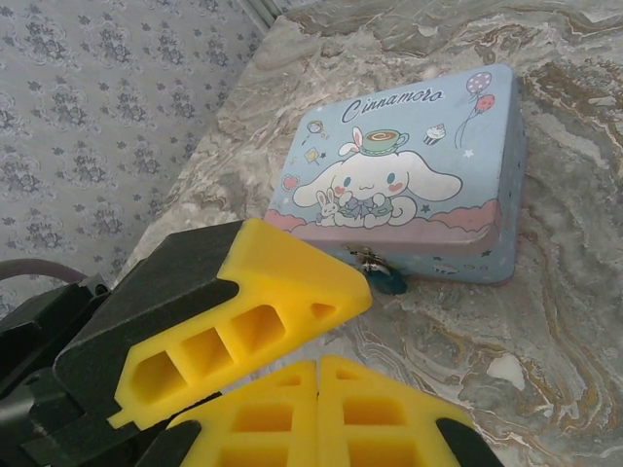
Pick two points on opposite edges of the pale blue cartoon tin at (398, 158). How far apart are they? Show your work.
Real size ≈ 13.6 cm
Edge pixels: (386, 268), (406, 86)
Size in pixels = √((406 - 386)² + (268 - 86)²) = 183 px
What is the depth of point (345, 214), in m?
0.261
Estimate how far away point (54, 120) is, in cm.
52.9
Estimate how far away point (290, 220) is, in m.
0.290
